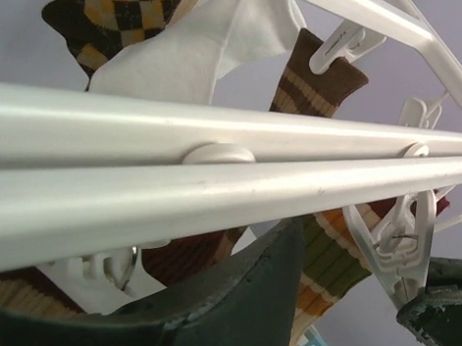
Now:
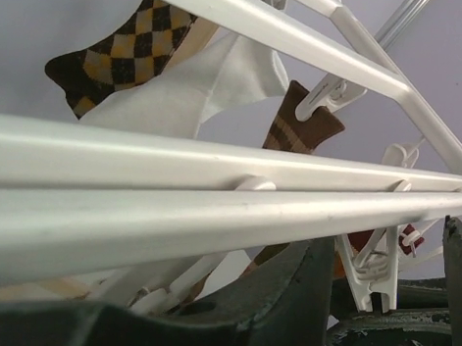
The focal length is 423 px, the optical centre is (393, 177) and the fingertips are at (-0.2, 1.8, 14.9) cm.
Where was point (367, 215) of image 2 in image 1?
[369, 186]
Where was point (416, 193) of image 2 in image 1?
[430, 158]
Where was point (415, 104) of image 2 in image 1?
[438, 53]
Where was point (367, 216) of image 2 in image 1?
[369, 187]
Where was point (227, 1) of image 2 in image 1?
out of view
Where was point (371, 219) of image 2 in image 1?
[375, 191]
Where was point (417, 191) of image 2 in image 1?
[432, 156]
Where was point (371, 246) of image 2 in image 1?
[393, 225]
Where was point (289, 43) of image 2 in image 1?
out of view
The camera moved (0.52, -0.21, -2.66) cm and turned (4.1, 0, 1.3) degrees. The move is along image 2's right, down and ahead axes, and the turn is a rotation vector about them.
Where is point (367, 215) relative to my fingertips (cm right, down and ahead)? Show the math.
Match in image 1: (369, 186)
Lens distortion: small
With the camera's turn undone = (369, 186) rotated by (-4.1, 0, -1.3) degrees = (369, 217)
Disparity in x = 369 - 367 = 2 px, too small to triangulate
Estimated depth: about 13.0 cm
Right of the camera = (x - centre x) * depth / focal length = (367 - 393) * 13.0 / 423 = -0.8 cm
Down from the camera = (y - centre y) * depth / focal length = (215 - 177) * 13.0 / 423 = 1.2 cm
From the fingertips = (right, down, depth) - fingertips = (-0.8, 1.2, 13.0) - (-0.2, 1.8, 14.9) = (-0.6, -0.6, -1.9) cm
Between the fingers? no
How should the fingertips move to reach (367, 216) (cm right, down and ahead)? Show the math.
Match in image 1: (369, 187)
Lens distortion: small
With the camera's turn undone = (369, 187) rotated by (-4.1, 0, -1.3) degrees = (369, 218)
Disparity in x = 369 - 367 = 2 px, too small to triangulate
Estimated depth: about 13.1 cm
Right of the camera = (x - centre x) * depth / focal length = (367 - 393) * 13.1 / 423 = -0.8 cm
Down from the camera = (y - centre y) * depth / focal length = (216 - 177) * 13.1 / 423 = 1.2 cm
From the fingertips = (right, down, depth) - fingertips = (-0.8, 1.2, 13.1) - (-0.2, 1.8, 14.9) = (-0.6, -0.6, -1.8) cm
Between the fingers? maybe
